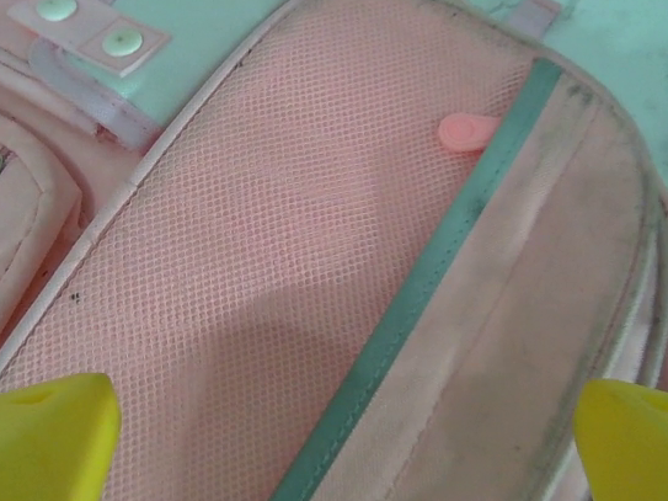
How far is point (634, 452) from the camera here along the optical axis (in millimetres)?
76

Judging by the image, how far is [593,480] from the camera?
8.8 centimetres

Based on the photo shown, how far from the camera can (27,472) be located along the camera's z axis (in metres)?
0.071

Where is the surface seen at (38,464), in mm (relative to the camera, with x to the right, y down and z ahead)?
(-45, 33, 73)

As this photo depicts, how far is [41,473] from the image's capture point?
0.241 feet

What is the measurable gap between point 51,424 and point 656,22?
0.438 metres

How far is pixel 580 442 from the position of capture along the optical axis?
9.3 centimetres

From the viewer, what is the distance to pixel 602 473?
3.34 inches

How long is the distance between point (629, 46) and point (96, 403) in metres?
0.399

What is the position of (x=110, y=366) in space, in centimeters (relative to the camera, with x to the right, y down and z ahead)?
(-6.0, 3.1, 12.8)

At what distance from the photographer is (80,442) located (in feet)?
0.275

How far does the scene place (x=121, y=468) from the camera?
4.78 inches

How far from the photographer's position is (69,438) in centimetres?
8.1

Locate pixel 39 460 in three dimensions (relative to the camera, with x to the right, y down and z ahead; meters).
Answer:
(-0.045, 0.032, 0.073)

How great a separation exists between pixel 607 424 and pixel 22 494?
0.309 feet
